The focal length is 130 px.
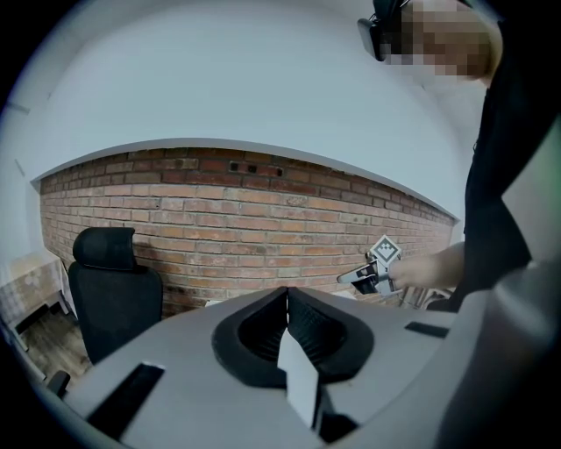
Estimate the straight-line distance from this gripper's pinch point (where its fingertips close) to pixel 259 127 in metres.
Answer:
0.464

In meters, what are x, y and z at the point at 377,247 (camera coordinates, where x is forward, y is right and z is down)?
(0.313, 0.260, 0.065)

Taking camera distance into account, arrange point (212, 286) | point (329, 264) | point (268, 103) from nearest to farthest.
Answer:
point (268, 103), point (212, 286), point (329, 264)

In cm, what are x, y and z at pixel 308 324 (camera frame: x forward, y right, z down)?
(7.6, 1.8, 6.8)

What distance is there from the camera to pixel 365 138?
47.4cm

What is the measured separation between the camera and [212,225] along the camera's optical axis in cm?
52.1

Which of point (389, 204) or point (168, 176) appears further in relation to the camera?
point (389, 204)

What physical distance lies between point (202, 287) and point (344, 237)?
0.774 meters

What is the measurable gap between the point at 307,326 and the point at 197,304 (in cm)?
72.8

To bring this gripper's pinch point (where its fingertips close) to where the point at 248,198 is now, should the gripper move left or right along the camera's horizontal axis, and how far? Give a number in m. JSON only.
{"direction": "left", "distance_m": 0.149}

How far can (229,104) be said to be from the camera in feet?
1.113

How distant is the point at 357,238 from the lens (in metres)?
0.706

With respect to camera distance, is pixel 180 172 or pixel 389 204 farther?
pixel 389 204

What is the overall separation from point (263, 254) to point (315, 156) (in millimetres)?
465

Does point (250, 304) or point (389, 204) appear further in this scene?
point (389, 204)

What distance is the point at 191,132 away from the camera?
328 millimetres

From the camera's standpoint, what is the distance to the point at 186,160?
0.455m

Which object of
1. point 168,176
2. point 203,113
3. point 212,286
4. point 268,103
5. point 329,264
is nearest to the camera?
point 203,113

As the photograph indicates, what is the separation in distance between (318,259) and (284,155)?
519 millimetres

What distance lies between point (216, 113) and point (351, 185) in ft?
2.245

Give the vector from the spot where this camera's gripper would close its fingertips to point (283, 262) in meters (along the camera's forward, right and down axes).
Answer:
(0.508, 0.000, 0.133)

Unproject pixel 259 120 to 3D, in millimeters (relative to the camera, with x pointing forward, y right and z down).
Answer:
(373, -74, -345)

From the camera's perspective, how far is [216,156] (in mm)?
483

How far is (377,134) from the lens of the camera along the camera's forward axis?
48.6 centimetres

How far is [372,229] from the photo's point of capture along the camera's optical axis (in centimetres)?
72.8

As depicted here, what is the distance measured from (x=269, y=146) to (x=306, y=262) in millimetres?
542

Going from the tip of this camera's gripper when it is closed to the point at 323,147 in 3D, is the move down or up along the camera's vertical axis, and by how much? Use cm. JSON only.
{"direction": "up", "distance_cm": 33.4}
